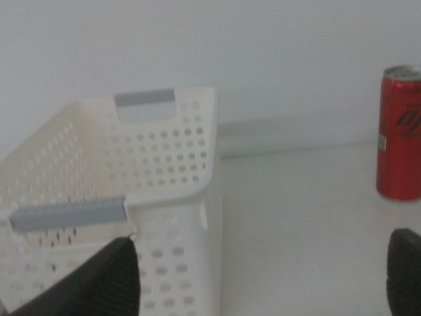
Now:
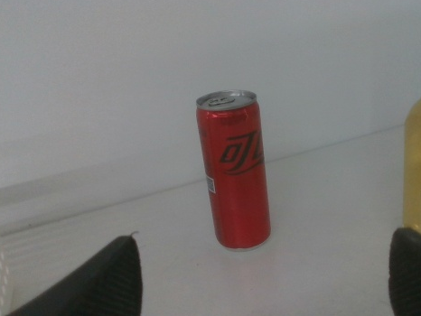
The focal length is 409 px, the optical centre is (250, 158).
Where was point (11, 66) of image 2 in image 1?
[234, 33]
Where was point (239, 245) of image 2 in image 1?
[396, 196]
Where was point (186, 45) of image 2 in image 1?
[371, 23]
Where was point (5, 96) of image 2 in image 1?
[227, 56]
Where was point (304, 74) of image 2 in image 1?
out of view
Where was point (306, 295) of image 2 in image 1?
out of view
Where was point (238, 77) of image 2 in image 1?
[412, 54]
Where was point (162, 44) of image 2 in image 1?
[350, 21]
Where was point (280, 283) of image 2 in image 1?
out of view
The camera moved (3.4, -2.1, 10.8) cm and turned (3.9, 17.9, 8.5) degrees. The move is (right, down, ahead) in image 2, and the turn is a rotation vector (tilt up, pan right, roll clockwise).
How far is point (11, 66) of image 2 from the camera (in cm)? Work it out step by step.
Match in image 1: (234, 33)
Lens distortion: small
With the camera's turn undone = (234, 33) rotated by (-3.9, -17.9, -8.5) degrees = (84, 69)
Parallax in x = 84 - 11 = 73 px
Pixels from centre = 84 - 250 = -166 px
Depth = (focal length * move right - pixels from centre * move ahead) / parallax = (409 * 3.4 - (-166) * 10.8) / 73 = (1390.6 - (-1792.8)) / 73 = 3183.4 / 73 = 43.6 cm
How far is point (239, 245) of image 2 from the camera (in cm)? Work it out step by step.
Match in image 1: (396, 196)
Lens distortion: small
With the camera's turn undone = (396, 196) rotated by (-3.9, -17.9, -8.5) degrees = (269, 210)
Parallax in y = 210 - 245 = -35 px
Pixels from centre = 210 - 158 = 52 px
Depth = (focal length * move down - pixels from centre * move ahead) / parallax = (409 * (-2.1) - 52 * 10.8) / (-35) = (-858.9 - 561.6) / (-35) = -1420.5 / (-35) = 40.6 cm
